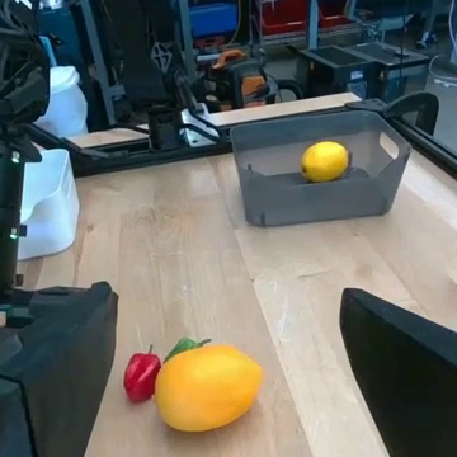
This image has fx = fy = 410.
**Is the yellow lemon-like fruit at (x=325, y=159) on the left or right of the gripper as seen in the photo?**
right

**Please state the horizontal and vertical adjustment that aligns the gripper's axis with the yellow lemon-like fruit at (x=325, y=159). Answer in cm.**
15.0 centimetres right, 4.2 centimetres down

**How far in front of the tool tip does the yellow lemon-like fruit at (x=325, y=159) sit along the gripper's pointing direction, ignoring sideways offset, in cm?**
about 42.1 centimetres

